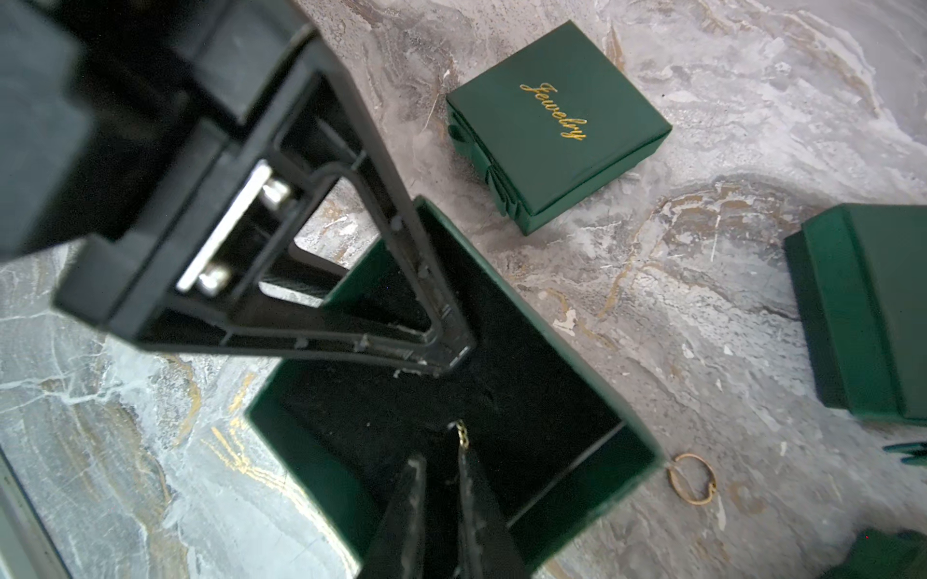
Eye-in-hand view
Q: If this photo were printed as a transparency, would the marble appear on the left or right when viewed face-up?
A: right
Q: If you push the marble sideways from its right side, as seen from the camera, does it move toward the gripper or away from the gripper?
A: toward the gripper
